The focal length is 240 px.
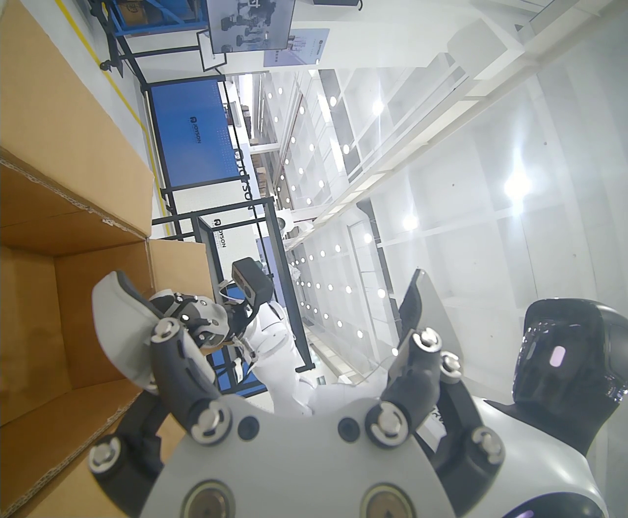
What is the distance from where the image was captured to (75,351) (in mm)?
354

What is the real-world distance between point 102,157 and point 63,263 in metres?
0.23

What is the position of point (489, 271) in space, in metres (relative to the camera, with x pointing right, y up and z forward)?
(3.053, -0.138, 3.664)

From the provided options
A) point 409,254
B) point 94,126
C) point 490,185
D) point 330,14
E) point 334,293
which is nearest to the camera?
point 94,126

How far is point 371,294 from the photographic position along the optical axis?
5680mm

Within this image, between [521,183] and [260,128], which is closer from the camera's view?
[521,183]

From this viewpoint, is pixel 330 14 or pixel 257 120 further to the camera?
pixel 257 120

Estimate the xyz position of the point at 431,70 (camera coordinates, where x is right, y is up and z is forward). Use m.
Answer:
(2.041, 2.975, 3.423)

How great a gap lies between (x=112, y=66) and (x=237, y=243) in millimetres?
2264

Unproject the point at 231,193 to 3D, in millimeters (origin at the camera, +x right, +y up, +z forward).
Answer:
(-940, 962, 3219)

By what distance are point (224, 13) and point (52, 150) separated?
9.161 ft

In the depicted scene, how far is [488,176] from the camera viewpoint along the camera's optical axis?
11.095ft

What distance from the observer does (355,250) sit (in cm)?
583.7

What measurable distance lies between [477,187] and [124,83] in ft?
16.34

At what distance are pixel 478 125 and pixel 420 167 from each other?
1091mm

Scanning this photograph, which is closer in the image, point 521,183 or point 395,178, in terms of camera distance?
point 521,183

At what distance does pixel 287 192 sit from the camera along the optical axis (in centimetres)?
637.2

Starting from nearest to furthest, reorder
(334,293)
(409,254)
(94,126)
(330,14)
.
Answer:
(94,126) → (330,14) → (409,254) → (334,293)

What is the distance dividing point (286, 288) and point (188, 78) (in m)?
3.73

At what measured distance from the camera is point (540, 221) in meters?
2.95

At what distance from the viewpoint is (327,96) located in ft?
15.49

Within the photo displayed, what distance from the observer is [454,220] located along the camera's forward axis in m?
3.97

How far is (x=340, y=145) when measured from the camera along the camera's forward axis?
5126mm
